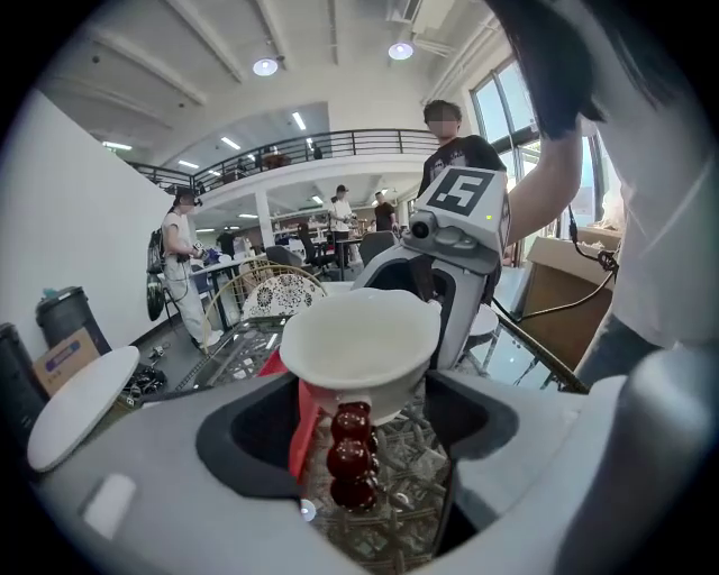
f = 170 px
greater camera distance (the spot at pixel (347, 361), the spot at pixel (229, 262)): the spot at pixel (229, 262)
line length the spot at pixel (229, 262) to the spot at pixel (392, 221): 2.90 m
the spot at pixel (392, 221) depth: 3.27 m
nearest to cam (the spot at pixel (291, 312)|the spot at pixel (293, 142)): the spot at pixel (291, 312)
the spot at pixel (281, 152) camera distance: 3.58 m
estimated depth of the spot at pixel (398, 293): 0.12 m
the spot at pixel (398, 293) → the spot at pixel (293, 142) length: 5.48 m
